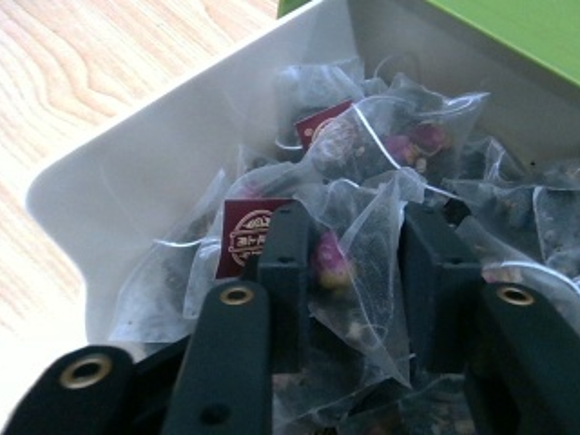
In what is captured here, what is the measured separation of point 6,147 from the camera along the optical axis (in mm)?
231

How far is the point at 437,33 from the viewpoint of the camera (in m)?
0.123

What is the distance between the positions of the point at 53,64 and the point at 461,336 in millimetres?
297

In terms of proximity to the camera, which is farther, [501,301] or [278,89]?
[278,89]

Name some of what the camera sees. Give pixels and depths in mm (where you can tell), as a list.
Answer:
- white box [113,182]: 102 mm
- mesh tea bag [356,263]

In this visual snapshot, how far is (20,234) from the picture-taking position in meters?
0.204

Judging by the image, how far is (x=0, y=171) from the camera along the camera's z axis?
22.3cm

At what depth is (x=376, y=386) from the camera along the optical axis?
92mm

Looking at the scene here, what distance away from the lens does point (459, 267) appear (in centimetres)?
6.7

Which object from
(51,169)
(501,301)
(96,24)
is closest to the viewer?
(501,301)

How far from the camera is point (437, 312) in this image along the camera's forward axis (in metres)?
0.069

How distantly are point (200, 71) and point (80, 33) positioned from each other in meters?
0.238

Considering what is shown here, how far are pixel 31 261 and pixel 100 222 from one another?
0.119m

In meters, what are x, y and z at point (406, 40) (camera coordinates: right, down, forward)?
(0.040, -0.061, 0.133)

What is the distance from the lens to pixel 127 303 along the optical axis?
0.368 ft

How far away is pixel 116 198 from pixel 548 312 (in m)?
0.100

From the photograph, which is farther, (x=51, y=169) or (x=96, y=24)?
(x=96, y=24)

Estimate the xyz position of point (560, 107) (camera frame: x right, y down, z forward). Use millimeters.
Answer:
(76, -31, 105)
